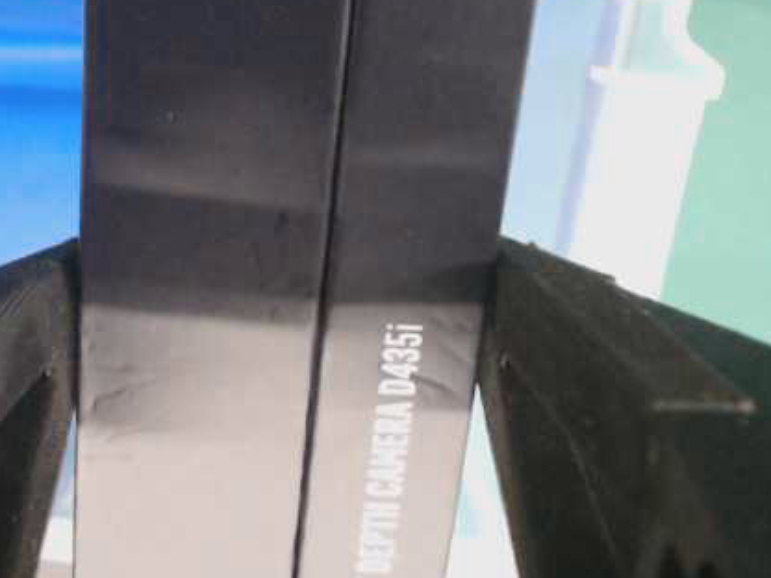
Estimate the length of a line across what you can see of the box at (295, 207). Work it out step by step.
Real size ≈ 5.0 cm
Endpoints: (82, 203), (503, 212)
Size in pixels = √((503 - 82)² + (212 - 203)²) = 421 px
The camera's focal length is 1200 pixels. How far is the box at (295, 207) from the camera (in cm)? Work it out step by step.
Distance from the camera = focal length · real size / size in pixels = 1200 · 5.0 / 421 = 14.3 cm
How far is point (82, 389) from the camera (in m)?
0.152
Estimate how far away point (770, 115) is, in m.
0.415
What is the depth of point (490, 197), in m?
0.143
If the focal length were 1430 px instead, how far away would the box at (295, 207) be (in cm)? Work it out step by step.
Distance from the camera = focal length · real size / size in pixels = 1430 · 5.0 / 421 = 17.0 cm
